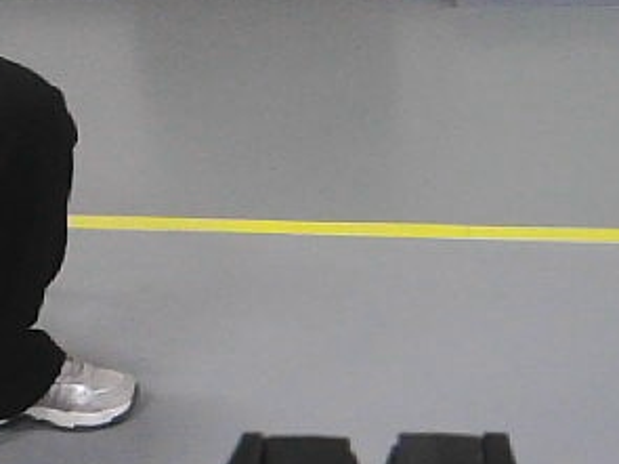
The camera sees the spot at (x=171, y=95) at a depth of 2.72 m.
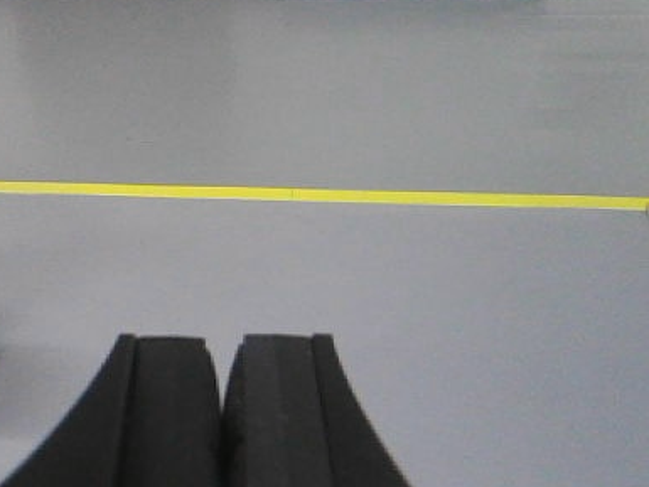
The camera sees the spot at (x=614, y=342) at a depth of 1.50 m.
